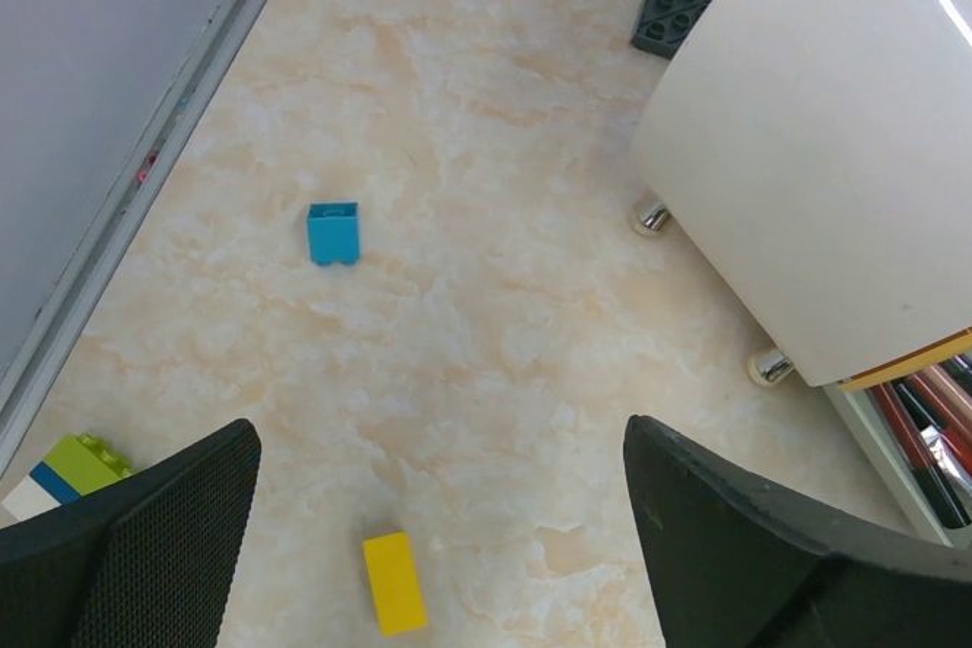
Q1. How far must the fingertips go to be at the yellow cube? Reply in plain English.
A1. Looks like 215 mm.

